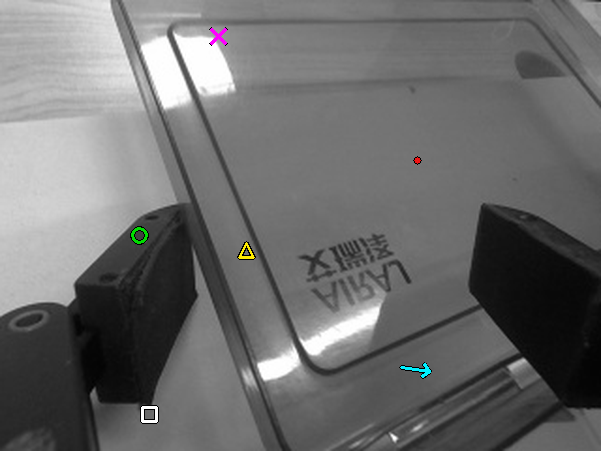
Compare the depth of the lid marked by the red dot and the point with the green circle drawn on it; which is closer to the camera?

the point with the green circle drawn on it

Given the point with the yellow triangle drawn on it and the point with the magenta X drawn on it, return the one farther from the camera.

the point with the magenta X drawn on it

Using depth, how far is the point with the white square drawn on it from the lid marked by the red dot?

0.121 meters

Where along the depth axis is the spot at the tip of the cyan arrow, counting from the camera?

0.099 meters

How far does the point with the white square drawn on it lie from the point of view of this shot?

0.089 meters

